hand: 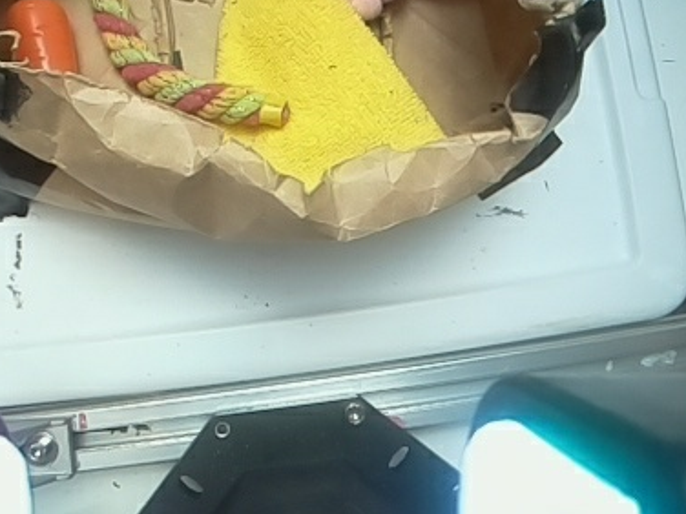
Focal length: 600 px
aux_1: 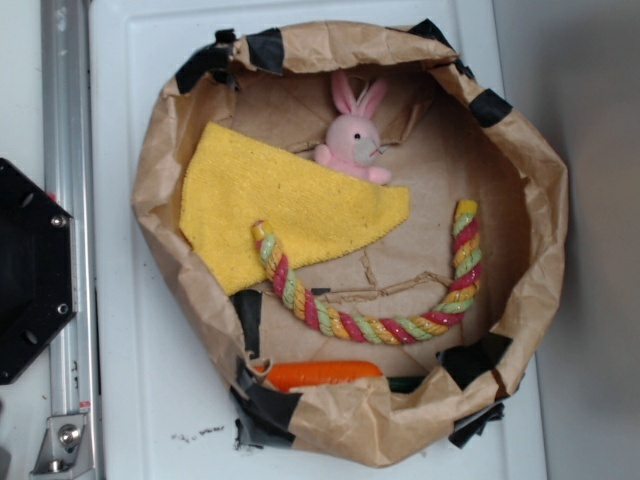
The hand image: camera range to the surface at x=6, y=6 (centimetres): 24
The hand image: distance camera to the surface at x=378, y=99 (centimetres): 25
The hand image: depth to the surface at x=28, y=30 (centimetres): 23
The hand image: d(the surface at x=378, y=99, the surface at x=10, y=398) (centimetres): 21
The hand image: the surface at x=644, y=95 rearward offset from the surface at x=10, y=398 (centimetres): 6
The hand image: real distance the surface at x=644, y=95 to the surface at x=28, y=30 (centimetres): 29
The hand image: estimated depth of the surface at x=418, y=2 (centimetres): 28
